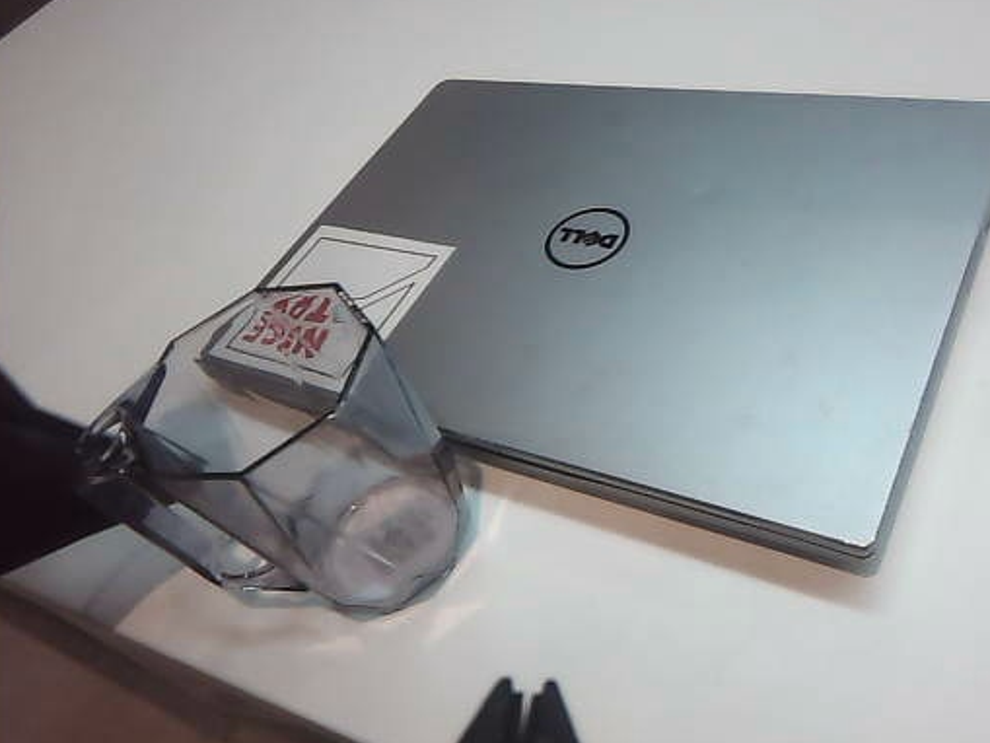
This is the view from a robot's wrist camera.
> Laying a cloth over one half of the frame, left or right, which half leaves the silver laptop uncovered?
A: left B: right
A
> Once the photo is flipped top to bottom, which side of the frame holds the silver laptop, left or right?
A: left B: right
B
